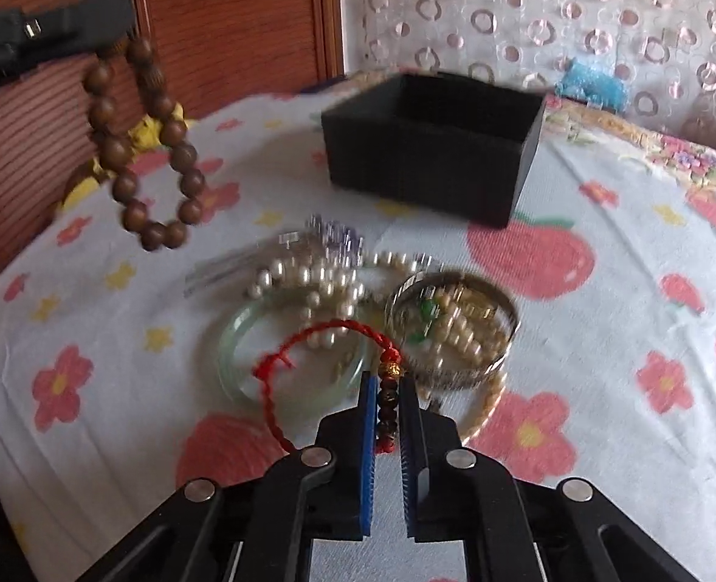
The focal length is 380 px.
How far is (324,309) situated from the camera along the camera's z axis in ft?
0.554

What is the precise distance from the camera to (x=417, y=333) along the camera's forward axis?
0.159 metres

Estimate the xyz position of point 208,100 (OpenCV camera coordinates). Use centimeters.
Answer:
(-42.8, -52.7, 89.2)

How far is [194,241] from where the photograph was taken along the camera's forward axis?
0.232 metres

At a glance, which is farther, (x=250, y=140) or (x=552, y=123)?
(x=552, y=123)

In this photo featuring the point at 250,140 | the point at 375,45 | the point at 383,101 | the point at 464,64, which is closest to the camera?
the point at 383,101

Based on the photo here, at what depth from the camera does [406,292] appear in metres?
0.167

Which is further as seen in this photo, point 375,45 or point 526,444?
point 375,45

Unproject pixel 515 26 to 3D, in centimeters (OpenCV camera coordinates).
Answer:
(78.6, -138.7, 146.5)

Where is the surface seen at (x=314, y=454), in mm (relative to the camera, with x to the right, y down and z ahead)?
(-10, 36, 78)

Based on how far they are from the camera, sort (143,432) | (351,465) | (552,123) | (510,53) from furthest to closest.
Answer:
(510,53) → (552,123) → (143,432) → (351,465)

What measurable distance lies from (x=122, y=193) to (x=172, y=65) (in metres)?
0.900

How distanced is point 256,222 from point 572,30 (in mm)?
2032

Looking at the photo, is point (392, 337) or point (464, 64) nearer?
point (392, 337)

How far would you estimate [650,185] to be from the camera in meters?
0.246

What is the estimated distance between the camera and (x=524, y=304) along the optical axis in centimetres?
17.2

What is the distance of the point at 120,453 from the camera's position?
133 millimetres

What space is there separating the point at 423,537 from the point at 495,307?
4.70 inches

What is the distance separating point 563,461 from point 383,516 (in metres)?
0.072

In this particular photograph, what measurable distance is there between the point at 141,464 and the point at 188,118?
976 millimetres

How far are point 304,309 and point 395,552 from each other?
0.377ft

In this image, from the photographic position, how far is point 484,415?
0.134 meters

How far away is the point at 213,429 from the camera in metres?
0.142
